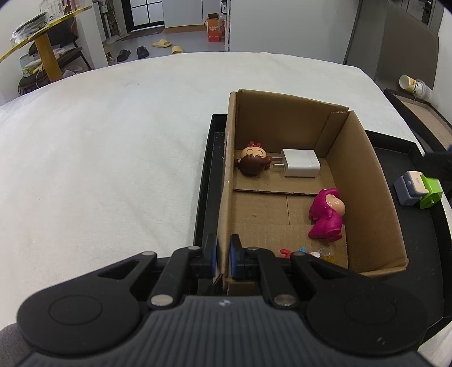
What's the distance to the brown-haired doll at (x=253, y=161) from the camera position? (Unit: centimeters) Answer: It's 24.4cm away.
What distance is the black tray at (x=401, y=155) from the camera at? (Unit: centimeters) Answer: About 30.4cm from the camera.
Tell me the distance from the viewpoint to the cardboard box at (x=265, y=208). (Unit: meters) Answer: Its depth is about 0.238m.
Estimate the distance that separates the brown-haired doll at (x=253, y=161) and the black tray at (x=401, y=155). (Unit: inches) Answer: Roughly 13.0in in a straight line.
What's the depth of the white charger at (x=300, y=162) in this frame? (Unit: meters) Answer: Approximately 0.249m.
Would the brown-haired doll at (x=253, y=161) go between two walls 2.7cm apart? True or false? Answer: False.
